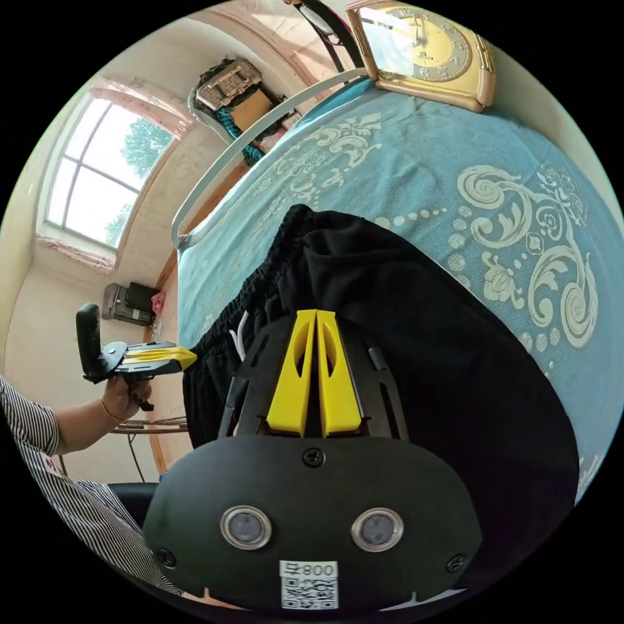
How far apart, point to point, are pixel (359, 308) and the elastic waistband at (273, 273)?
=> My estimate is 5.3 in.
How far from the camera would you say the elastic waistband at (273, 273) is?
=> Maybe 9.9 in.
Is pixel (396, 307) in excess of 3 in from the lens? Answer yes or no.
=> Yes.
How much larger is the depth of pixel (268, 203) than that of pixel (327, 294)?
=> Approximately 5.8 in.
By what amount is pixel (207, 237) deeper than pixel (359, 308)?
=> 11.4 in behind.
